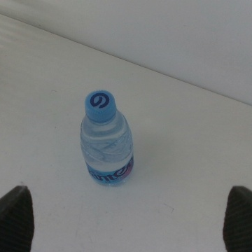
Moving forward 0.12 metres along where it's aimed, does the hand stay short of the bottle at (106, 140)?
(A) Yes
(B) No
A

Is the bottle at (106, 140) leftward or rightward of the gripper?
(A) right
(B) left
B

